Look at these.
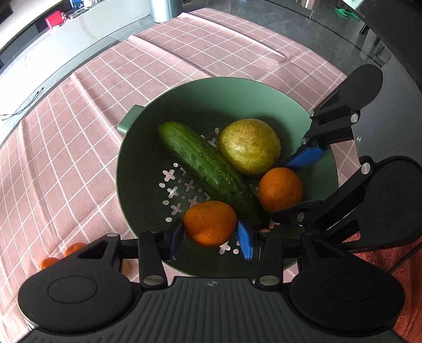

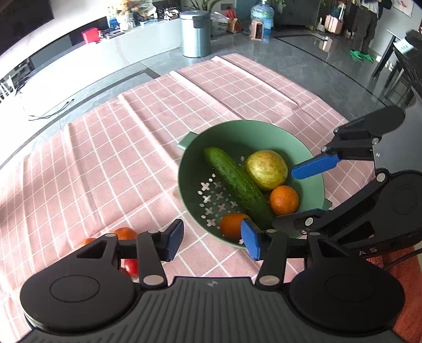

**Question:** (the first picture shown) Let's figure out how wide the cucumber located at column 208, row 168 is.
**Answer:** My estimate is 3.4cm.

